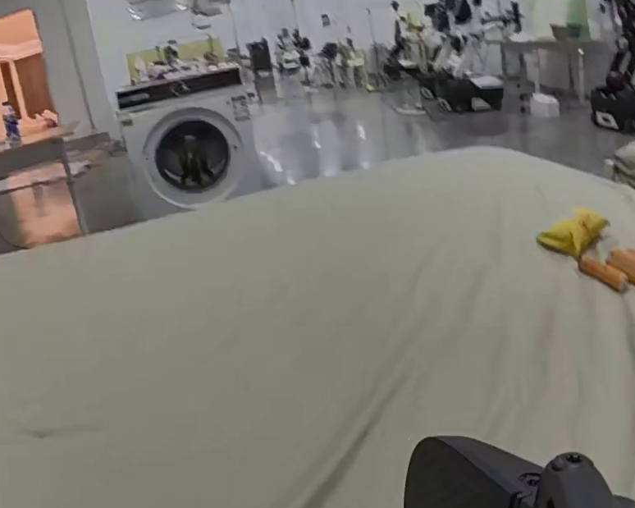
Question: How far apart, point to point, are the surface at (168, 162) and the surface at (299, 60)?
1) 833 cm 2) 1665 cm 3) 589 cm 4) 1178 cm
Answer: 3) 589 cm

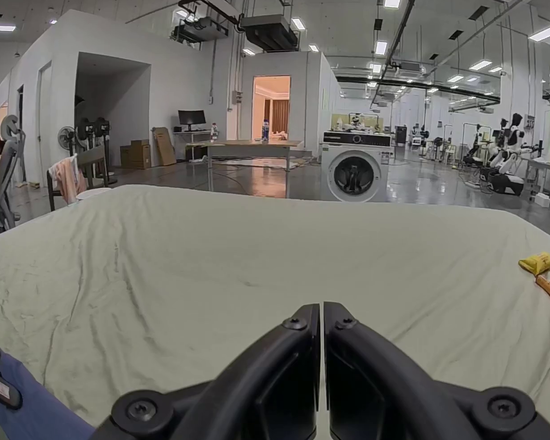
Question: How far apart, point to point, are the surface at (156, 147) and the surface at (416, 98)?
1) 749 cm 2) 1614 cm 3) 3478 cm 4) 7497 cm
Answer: 1) 749 cm

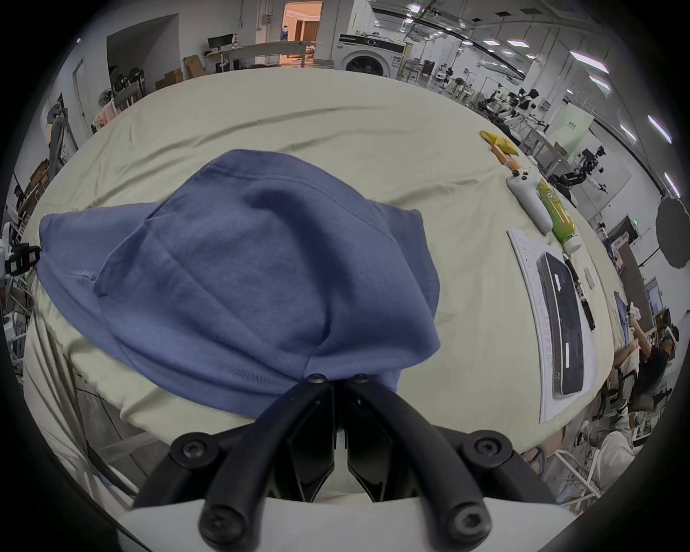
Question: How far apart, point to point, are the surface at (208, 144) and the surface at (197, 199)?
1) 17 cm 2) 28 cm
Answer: 1) 17 cm

